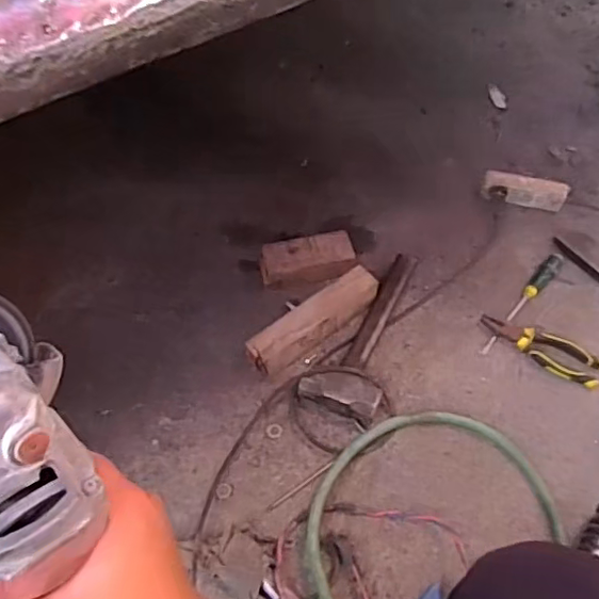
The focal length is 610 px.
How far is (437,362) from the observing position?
3.070ft

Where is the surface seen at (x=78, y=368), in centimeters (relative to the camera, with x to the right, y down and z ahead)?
(-31.2, 9.7, 89.2)

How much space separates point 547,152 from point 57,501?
1198 millimetres

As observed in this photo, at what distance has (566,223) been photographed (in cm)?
108.2

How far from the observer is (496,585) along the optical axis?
0.422m

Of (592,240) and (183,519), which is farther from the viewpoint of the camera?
(592,240)

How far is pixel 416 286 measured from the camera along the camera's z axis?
101.2 centimetres

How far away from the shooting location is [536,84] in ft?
4.415

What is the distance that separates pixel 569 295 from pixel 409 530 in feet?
1.574

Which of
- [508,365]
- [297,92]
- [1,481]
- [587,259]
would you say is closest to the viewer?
[1,481]

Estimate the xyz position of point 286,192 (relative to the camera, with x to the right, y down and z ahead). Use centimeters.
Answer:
(-2.1, -19.7, 111.0)

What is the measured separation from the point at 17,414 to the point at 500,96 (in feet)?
4.255

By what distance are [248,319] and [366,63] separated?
73.2 cm

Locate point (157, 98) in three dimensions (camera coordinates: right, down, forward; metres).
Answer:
(-0.278, -0.401, 1.220)

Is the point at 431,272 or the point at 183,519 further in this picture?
the point at 431,272

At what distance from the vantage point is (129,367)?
0.911m

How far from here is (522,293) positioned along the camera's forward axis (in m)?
0.990

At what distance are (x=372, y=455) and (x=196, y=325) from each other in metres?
0.341

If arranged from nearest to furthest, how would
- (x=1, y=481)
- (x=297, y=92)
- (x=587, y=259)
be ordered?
1. (x=1, y=481)
2. (x=587, y=259)
3. (x=297, y=92)

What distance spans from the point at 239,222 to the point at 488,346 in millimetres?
474

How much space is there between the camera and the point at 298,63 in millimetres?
1368

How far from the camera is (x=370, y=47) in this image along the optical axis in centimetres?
139.9

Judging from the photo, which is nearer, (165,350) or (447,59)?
(165,350)
